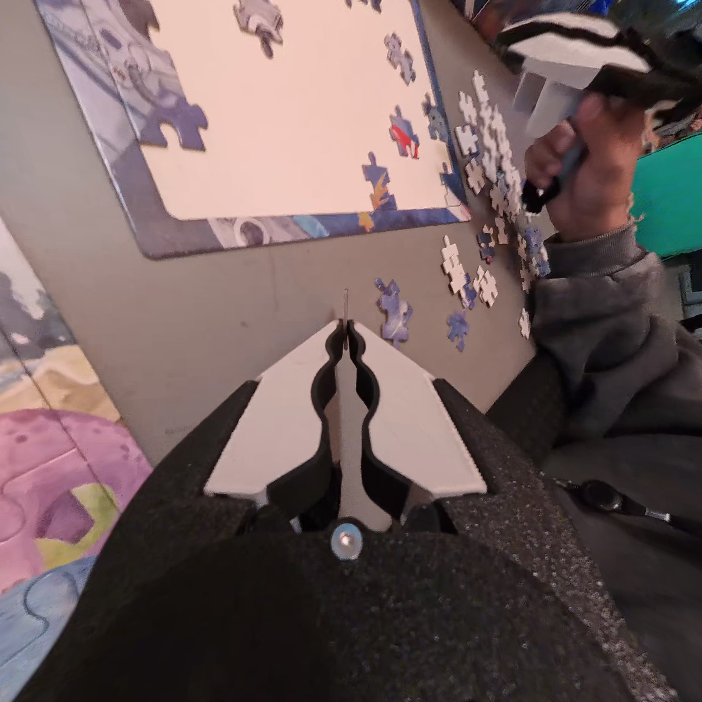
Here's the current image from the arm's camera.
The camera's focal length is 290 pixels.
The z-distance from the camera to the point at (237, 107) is 15.1 cm.
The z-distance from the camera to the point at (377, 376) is 9.8 cm.
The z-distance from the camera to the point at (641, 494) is 30.4 cm.
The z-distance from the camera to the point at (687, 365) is 36.6 cm.
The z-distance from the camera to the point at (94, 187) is 11.1 cm.
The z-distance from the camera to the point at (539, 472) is 31.9 cm.
